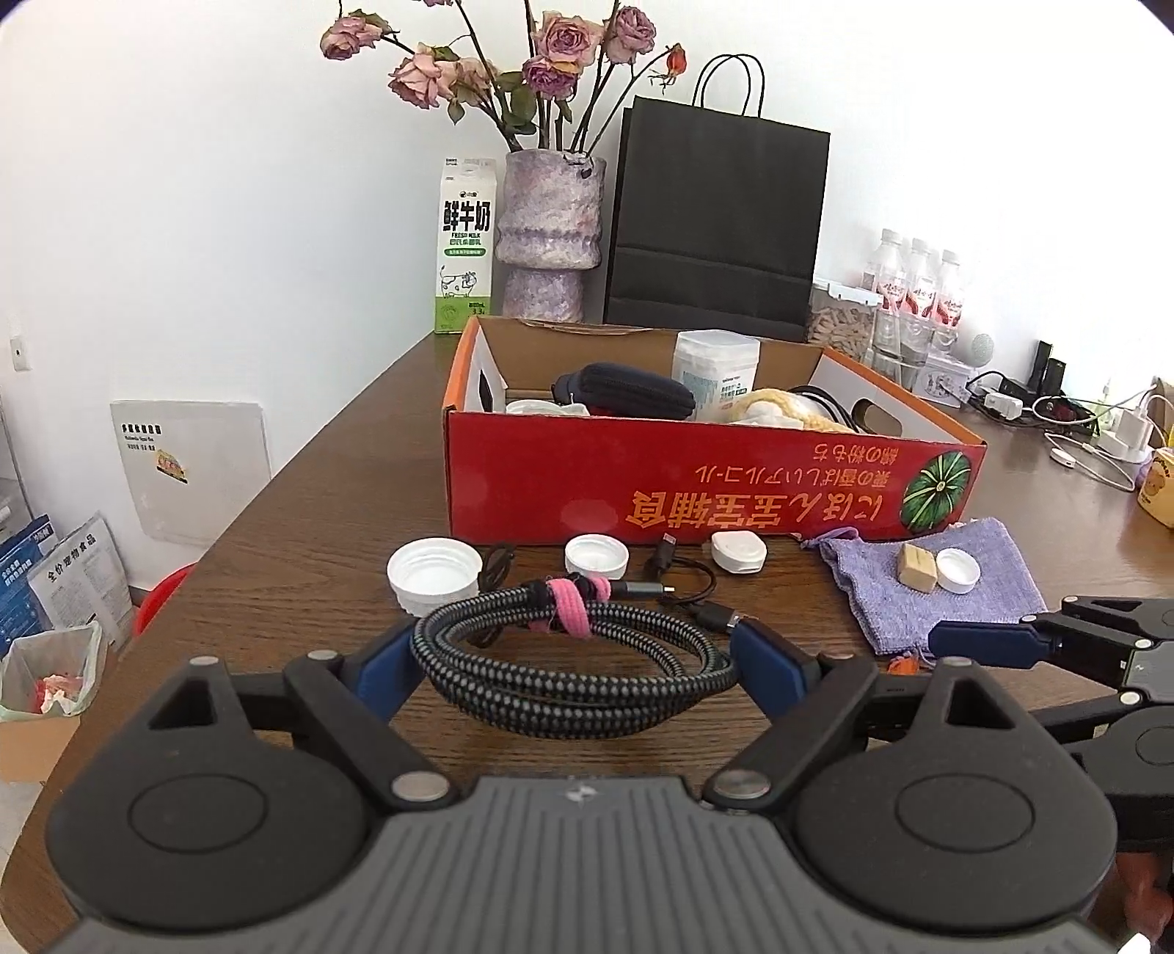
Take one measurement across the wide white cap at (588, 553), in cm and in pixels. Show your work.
Physical size: about 3.1 cm
Endpoints: (564, 549), (628, 561)
Apparent size = sqrt((628 - 564)^2 + (561 - 549)^2) = 65 px
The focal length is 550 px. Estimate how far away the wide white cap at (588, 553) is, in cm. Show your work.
Distance = focal length * physical size / apparent size = 550 * 3.1 / 65 = 26.2 cm
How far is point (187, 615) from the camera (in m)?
0.20
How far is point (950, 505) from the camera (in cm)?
30.4
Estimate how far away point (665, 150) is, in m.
0.57
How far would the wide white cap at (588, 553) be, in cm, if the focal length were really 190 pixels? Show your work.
Distance = focal length * physical size / apparent size = 190 * 3.1 / 65 = 9.1 cm
